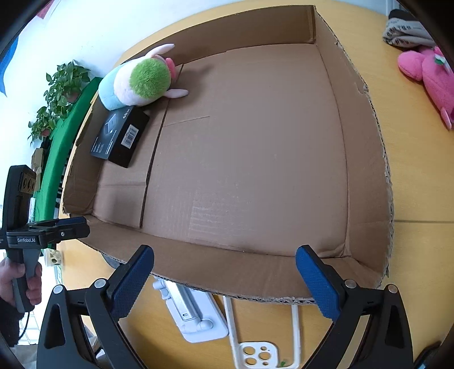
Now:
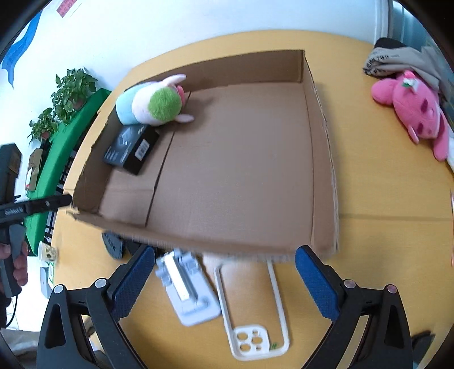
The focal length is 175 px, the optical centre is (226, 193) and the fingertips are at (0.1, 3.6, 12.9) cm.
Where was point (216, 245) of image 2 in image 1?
[223, 249]
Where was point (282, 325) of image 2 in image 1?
[294, 344]
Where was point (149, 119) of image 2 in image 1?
[134, 99]
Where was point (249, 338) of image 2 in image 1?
[256, 353]
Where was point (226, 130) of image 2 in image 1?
[228, 101]
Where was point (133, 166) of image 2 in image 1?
[121, 157]
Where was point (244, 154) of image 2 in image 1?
[253, 130]
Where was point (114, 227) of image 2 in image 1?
[109, 231]
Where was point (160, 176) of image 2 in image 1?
[152, 166]
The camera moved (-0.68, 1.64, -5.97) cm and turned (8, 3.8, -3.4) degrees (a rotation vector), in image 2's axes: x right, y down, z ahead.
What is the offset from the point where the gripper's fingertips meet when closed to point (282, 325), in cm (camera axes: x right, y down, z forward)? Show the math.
In image 1: (294, 344)
Lens distortion: too large to triangulate
Depth: about 16.4 cm
Right of the camera: about 7.0 cm
Down from the camera: about 16.5 cm
From the fingertips = (right, down, depth) - fingertips = (7.0, 16.5, 16.4) - (0.1, 3.6, 12.9) = (6.9, 12.9, 3.5) cm
Between the fingers? no
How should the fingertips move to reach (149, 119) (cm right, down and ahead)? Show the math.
In image 1: (134, 99)
Lens distortion: too large to triangulate
Depth: about 27.8 cm
Right of the camera: about -14.1 cm
Down from the camera: about -13.6 cm
From the fingertips = (right, down, depth) - fingertips = (-14.1, -13.6, 27.8) - (0.1, 3.6, 12.9) = (-14.2, -17.2, 14.9) cm
Between the fingers? no
